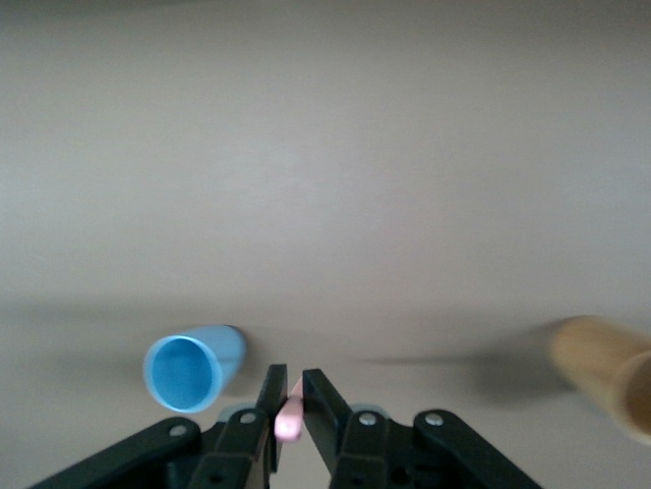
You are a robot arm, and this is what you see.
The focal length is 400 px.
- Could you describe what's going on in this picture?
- A black gripper at the bottom of the view is holding a slim pink object between its fingers. A blue cup lies to its left and a tan, cup-like object sits at the right edge, both on a plain pale grey surface that is otherwise empty.
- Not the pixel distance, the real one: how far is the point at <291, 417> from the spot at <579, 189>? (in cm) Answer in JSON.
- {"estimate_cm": 43.1}
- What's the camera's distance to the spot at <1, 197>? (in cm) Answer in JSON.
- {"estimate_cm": 53.0}
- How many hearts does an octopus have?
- Three hearts.
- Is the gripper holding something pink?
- Yes, it is.
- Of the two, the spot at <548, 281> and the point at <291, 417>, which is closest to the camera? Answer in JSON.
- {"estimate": "point at <291, 417>"}
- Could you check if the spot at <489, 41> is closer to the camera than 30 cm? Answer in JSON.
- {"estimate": false}
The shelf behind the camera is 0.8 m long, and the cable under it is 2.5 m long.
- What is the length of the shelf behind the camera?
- 0.8 m
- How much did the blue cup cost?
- I can't tell from the photo.
